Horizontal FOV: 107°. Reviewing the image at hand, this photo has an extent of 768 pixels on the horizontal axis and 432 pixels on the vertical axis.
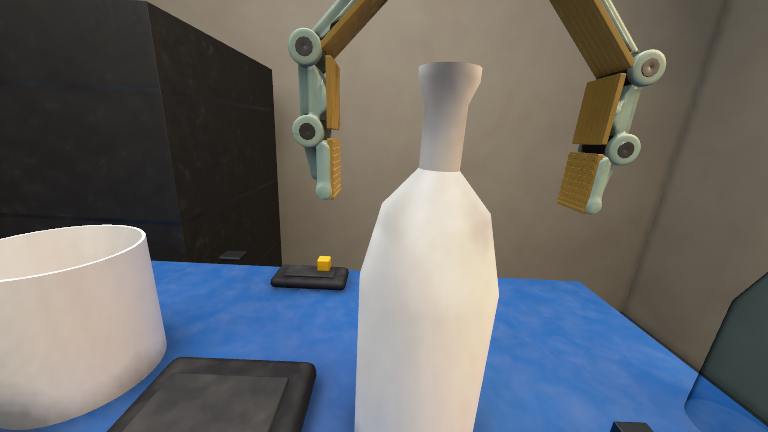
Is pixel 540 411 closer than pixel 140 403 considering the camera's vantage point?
No

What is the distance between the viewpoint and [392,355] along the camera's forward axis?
0.27m

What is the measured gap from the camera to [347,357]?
48.9 cm

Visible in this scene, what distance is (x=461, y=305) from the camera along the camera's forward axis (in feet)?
0.82

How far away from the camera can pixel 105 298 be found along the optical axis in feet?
1.20

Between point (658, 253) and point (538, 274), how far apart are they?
676 mm

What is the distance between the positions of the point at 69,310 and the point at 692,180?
2.40 metres

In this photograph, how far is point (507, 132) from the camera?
162.0cm

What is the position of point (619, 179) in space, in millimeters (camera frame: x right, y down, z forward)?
(1393, -216, 1697)

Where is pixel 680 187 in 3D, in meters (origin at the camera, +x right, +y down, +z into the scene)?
(1.672, -0.161, 1.619)

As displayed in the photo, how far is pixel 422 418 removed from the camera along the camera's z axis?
27.9cm

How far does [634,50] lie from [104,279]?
574 mm

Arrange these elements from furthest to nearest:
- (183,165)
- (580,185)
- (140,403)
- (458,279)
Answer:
1. (183,165)
2. (140,403)
3. (458,279)
4. (580,185)

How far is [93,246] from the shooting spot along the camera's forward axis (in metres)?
0.47

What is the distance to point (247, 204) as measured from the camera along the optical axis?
1.22m

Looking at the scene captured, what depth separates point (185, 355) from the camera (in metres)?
0.47

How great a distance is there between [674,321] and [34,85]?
110.66 inches

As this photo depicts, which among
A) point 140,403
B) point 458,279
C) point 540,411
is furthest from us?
point 540,411

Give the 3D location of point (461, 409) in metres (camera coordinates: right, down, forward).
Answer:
(0.078, 0.194, 0.288)

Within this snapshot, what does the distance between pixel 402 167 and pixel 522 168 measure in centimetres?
70.2

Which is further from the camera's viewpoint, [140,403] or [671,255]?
[671,255]

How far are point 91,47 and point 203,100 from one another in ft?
0.82

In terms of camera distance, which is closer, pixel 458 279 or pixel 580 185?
pixel 580 185
